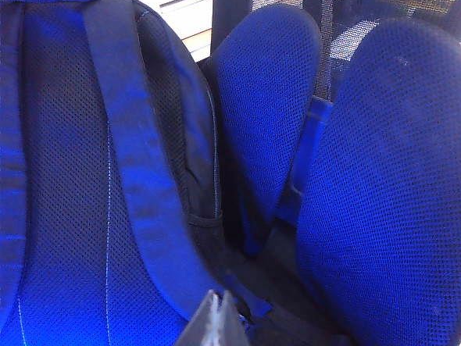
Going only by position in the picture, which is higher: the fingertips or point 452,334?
the fingertips

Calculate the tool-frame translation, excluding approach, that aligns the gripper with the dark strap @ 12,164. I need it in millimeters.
258 to the left and 126 down

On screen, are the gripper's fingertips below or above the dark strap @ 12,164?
below

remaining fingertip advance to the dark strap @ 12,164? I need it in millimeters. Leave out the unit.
258

